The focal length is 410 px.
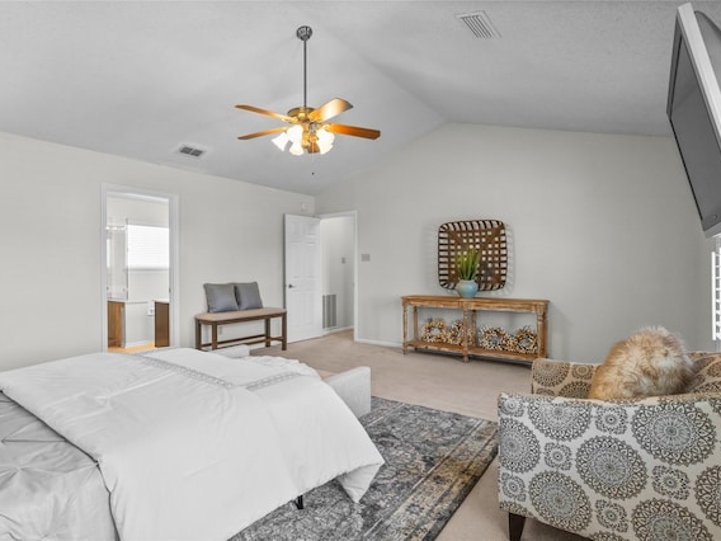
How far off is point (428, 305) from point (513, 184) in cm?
181

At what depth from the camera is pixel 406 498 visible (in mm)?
2028

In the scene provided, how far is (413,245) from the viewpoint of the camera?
584 centimetres

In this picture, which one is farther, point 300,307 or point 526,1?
point 300,307

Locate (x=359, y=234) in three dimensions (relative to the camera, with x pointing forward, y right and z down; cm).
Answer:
(633, -1, -56)

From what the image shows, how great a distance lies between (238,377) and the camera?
2046 mm

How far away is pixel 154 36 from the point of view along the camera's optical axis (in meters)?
2.92

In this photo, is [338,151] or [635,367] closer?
[635,367]

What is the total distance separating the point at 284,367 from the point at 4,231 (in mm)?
3151

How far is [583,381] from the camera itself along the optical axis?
2.23 metres

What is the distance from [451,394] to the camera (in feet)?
12.4

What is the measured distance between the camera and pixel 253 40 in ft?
10.5

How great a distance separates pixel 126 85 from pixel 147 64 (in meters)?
0.34

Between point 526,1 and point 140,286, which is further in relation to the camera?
point 140,286

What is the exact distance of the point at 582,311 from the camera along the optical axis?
467cm

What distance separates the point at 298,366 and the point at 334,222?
5396 mm

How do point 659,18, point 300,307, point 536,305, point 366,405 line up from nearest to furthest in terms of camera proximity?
point 659,18 → point 366,405 → point 536,305 → point 300,307

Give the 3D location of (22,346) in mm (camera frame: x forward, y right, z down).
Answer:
(3731, -3141, 701)

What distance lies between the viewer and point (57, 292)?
13.0 feet

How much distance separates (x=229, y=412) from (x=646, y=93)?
3.47 meters

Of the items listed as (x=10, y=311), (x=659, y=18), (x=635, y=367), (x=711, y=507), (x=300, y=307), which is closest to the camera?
(x=711, y=507)

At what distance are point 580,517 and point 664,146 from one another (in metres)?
4.09

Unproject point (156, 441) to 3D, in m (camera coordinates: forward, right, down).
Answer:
(1.42, -0.71, 0.60)
